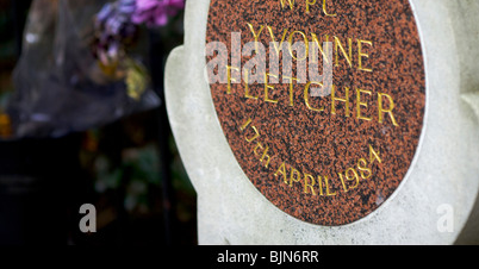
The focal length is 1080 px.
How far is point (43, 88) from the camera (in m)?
1.690
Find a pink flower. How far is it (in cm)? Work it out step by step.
Position in the image: (156, 6)
Opposite edges: (132, 13), (184, 0)
Size in the image = √((184 − 132)² + (13 − 0)²) = 54 px
Physical size ≈ 7.9 cm
Distance from the camera = focal length × physical size ÷ size in the image = 1080 × 7.9 ÷ 54 = 158.0 cm
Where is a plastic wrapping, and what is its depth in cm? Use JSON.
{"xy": [73, 39], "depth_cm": 167.4}
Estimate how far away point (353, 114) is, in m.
1.235
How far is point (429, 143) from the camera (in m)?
1.171
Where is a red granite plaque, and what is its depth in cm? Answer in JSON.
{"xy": [292, 85], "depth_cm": 128.9}
